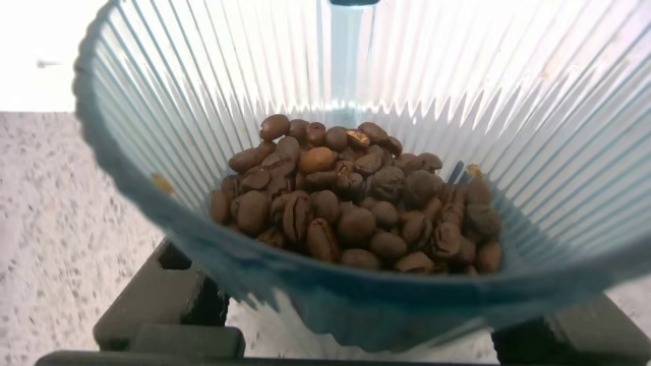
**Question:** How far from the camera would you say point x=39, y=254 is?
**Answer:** Looking through the camera, point x=39, y=254 is about 18.9 cm away.

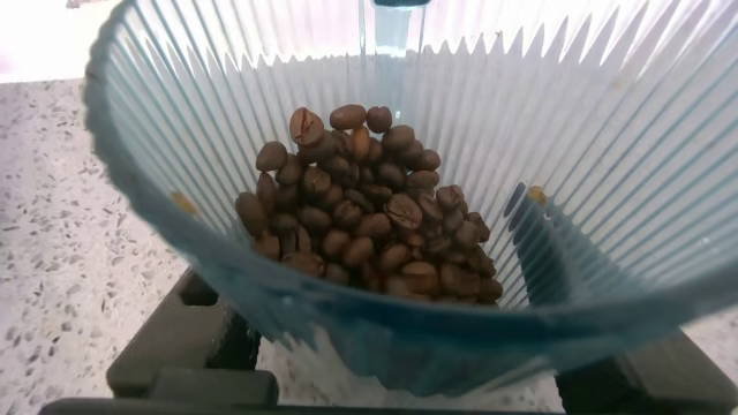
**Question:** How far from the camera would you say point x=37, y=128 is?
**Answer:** Looking through the camera, point x=37, y=128 is about 18.4 cm away.

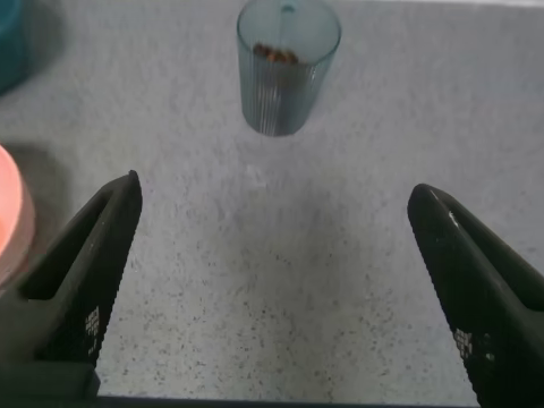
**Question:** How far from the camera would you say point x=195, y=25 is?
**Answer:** Looking through the camera, point x=195, y=25 is about 43.5 cm away.

